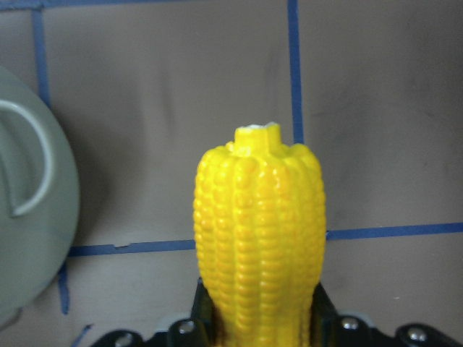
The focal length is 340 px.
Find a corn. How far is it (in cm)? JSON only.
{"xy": [259, 218], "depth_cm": 11.4}
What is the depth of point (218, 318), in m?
0.13
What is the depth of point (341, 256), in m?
0.34
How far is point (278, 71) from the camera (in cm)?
32.3
